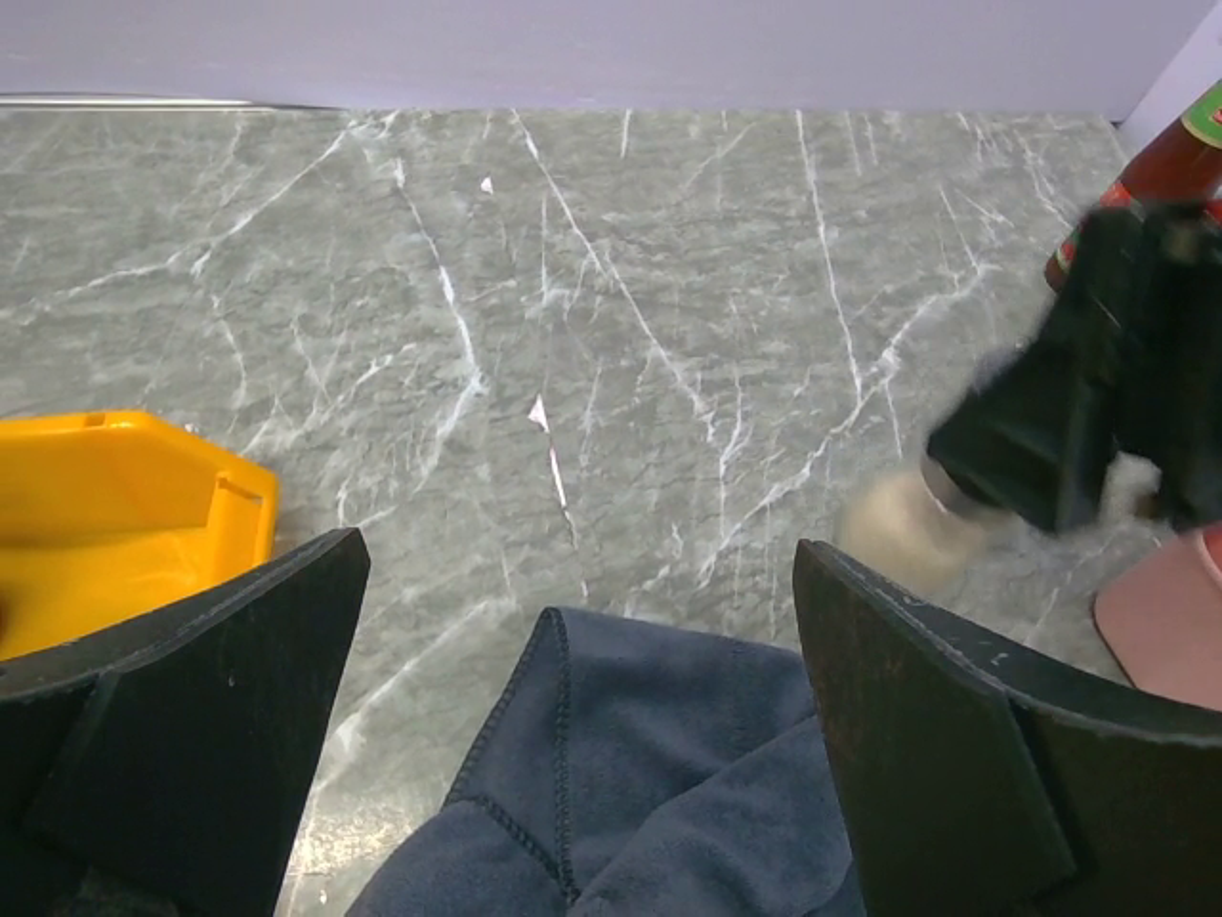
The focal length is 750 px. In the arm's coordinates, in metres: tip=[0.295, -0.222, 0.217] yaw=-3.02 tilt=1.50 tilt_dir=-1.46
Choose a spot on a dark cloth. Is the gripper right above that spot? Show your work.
Dark cloth: pixel (642, 774)
Spot straight below the gripper: (510, 777)
Error right in the image ≈ 0.055 m
Error up in the image ≈ 0.003 m
Image right, in the arm's axes = (cos(yaw), sin(yaw)) = (cos(-3.02), sin(-3.02)) = (-0.993, -0.121)
Image up, in the arm's axes = (-sin(yaw), cos(yaw)) = (0.121, -0.993)
Move = error right * image right + error up * image up = 0.055 * (-0.993, -0.121) + 0.003 * (0.121, -0.993) = (-0.054, -0.010) m
Target = tip + move = (0.295, -0.222) + (-0.054, -0.010) = (0.241, -0.232) m
Length of the move = sqrt((-0.054)^2 + (-0.010)^2) = 0.055 m
Lined up (within 0.02 m)? 0.055 >= 0.02, so no
